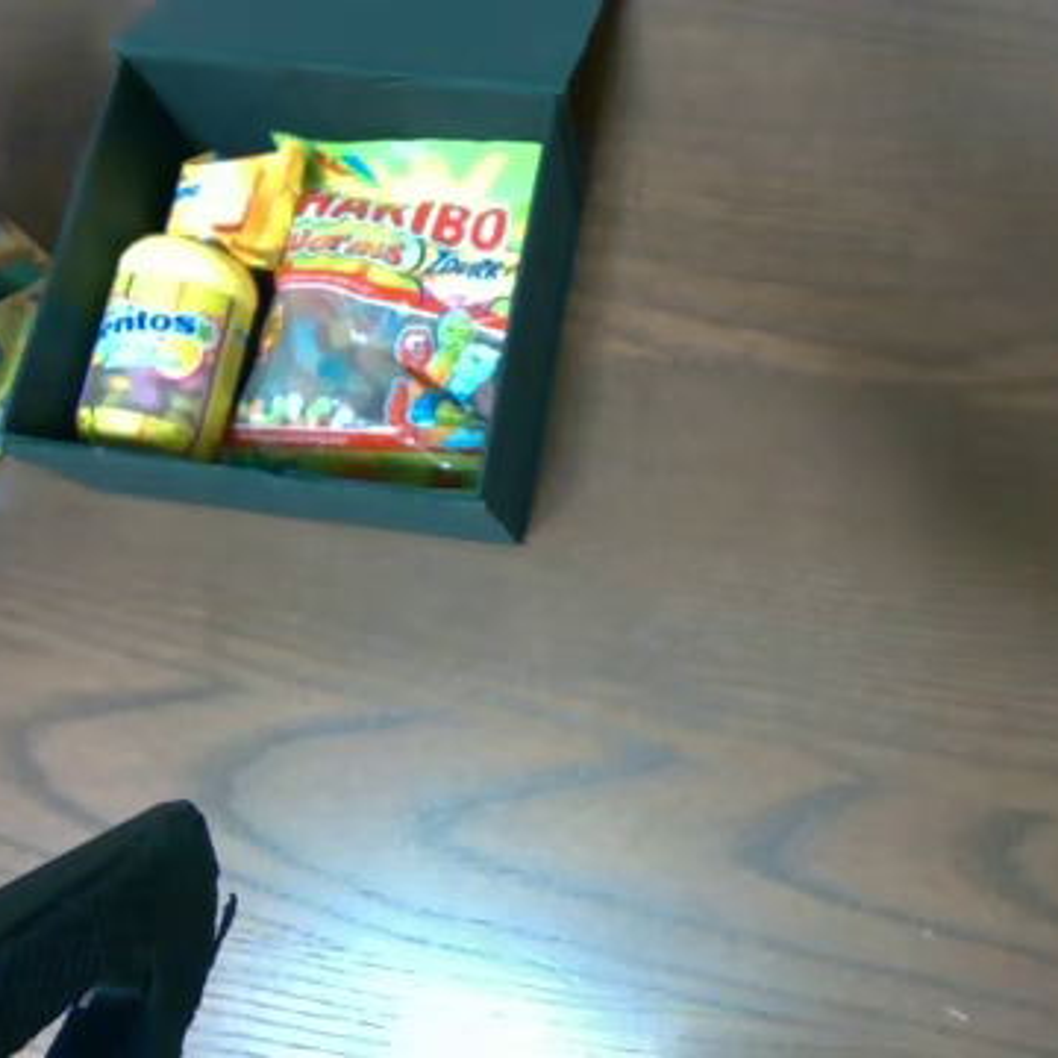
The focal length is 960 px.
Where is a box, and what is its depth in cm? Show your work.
Location: (239, 69)
Edges: (68, 208), (569, 275)
Apparent size = √((569 − 68)² + (275 − 208)²) = 505 px
Real size ≈ 21.3 cm
Depth = focal length × real size ÷ apparent size = 960 × 21.3 ÷ 505 = 40.5 cm
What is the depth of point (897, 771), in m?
0.407
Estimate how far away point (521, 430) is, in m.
0.407
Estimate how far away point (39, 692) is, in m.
0.423
